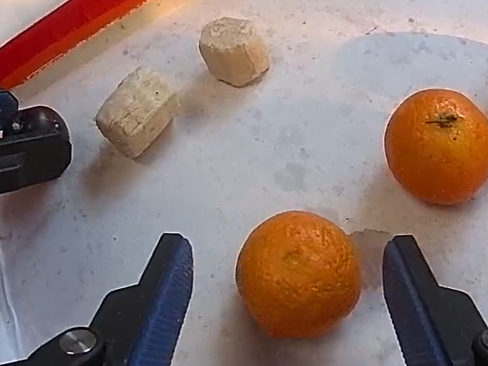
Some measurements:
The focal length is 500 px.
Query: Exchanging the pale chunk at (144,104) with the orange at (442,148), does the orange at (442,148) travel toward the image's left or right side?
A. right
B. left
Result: B.
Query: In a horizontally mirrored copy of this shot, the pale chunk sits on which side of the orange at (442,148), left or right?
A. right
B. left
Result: A.
